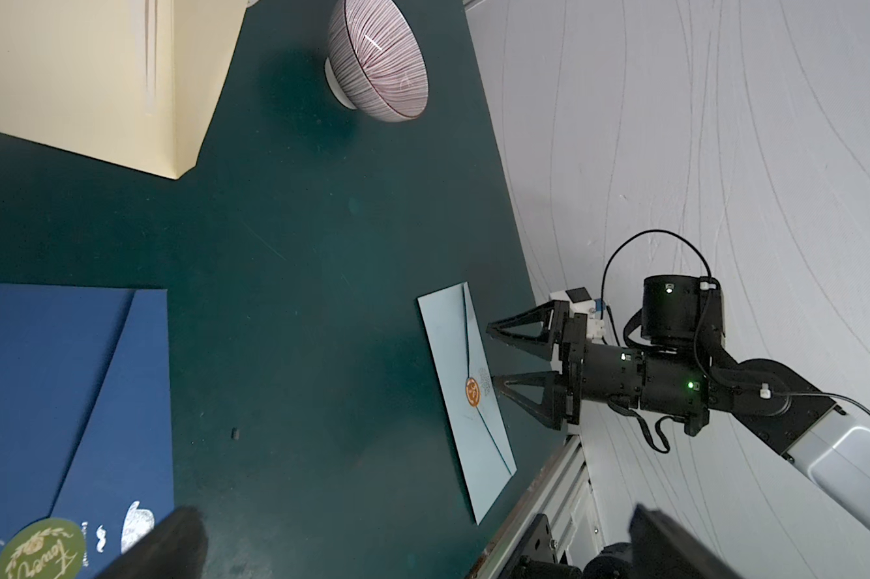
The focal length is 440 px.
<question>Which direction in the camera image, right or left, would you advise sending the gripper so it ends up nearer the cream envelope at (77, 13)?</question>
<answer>Left.</answer>
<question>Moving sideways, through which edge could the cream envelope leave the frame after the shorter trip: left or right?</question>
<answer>Left.</answer>
